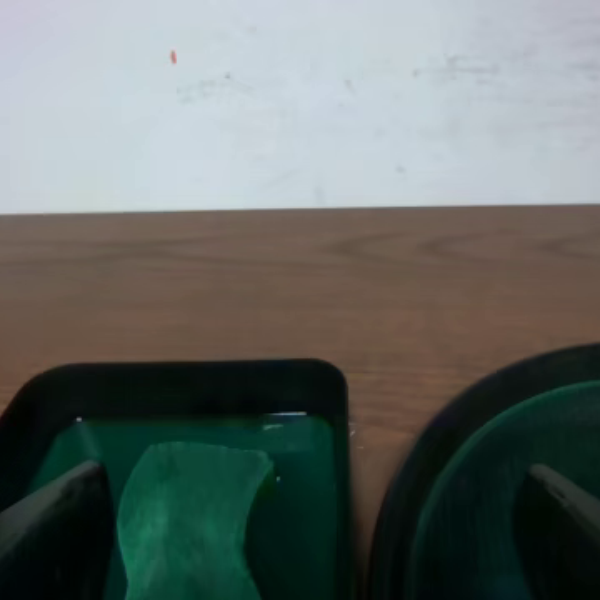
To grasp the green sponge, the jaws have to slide left.
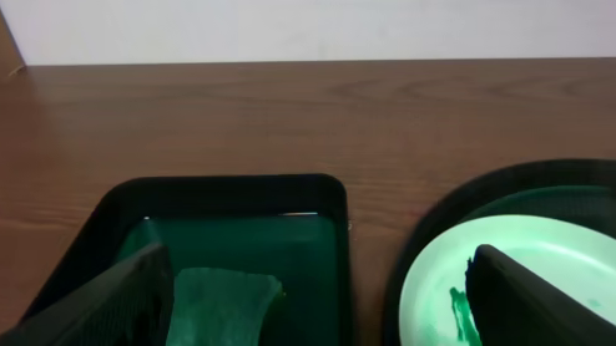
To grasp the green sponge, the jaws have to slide left.
